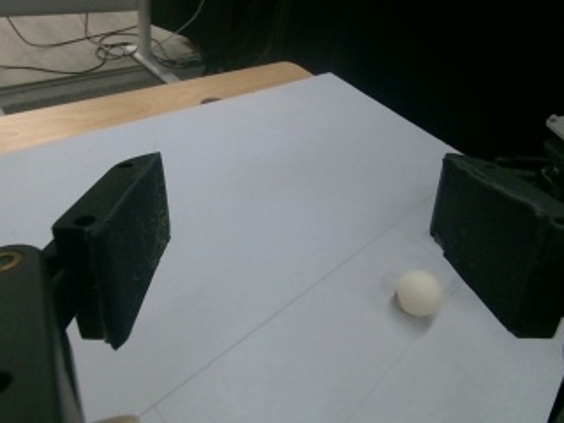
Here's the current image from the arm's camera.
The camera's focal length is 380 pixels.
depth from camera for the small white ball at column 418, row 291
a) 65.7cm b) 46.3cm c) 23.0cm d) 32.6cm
d) 32.6cm
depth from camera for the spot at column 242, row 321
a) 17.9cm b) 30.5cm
b) 30.5cm
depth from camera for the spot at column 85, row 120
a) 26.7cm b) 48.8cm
b) 48.8cm
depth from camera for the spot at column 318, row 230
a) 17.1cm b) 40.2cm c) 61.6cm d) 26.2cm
b) 40.2cm
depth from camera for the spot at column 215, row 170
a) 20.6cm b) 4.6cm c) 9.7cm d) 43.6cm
d) 43.6cm
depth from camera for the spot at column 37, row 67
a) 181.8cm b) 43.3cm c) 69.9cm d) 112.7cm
a) 181.8cm
